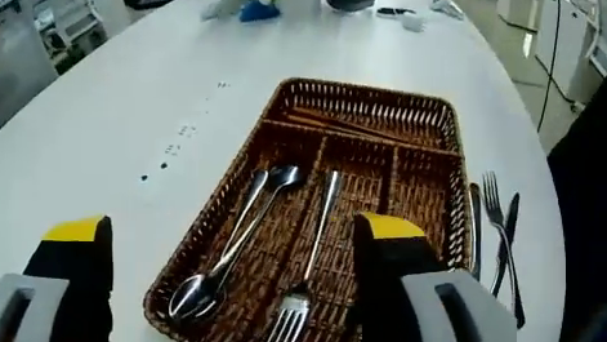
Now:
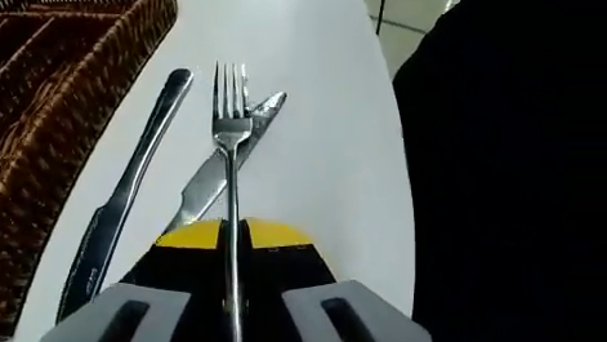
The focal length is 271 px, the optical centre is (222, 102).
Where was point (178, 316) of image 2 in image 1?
on the gripper
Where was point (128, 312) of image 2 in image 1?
on the gripper
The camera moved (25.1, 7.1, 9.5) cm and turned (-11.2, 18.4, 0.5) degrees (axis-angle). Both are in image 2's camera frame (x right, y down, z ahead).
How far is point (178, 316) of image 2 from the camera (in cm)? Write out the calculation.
In image 1: it moves with the camera, so can't triangulate
Depth ≈ 5.1 cm
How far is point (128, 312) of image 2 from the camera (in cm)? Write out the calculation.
In image 1: it moves with the camera, so can't triangulate
Depth ≈ 5.1 cm
